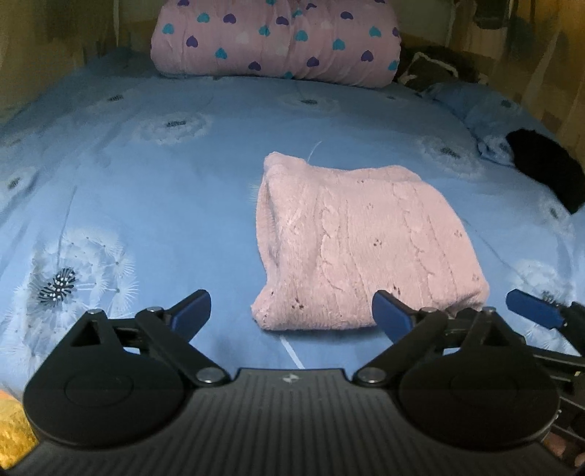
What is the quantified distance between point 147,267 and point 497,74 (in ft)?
4.625

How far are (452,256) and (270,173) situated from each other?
177mm

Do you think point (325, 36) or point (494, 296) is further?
point (325, 36)

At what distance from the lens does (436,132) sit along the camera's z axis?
613 millimetres

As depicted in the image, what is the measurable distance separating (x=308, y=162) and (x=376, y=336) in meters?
0.285

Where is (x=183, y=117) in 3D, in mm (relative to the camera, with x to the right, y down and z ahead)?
(-233, -240, 518)

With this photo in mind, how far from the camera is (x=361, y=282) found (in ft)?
0.634

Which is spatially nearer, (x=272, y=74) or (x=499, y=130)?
(x=499, y=130)

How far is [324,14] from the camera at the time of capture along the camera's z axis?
686 millimetres

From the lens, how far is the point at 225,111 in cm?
55.5

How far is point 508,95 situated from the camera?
2.562 ft

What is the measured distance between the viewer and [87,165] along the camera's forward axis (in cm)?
36.5

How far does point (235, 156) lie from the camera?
40.3 centimetres

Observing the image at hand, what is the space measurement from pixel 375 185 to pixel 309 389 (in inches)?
9.66

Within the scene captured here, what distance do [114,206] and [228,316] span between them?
21.7 cm

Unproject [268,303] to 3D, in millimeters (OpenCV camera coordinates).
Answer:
(-18, 53, 194)

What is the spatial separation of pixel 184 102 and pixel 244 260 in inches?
21.15

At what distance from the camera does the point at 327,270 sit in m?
0.197

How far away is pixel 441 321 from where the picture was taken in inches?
3.35

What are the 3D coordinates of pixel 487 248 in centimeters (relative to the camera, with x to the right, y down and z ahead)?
(26.3, 2.5, 30.0)

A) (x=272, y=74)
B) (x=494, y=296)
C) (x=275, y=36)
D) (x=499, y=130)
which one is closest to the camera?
(x=494, y=296)

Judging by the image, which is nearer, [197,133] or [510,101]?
[197,133]

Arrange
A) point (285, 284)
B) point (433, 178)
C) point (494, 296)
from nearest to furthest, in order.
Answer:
point (285, 284)
point (494, 296)
point (433, 178)
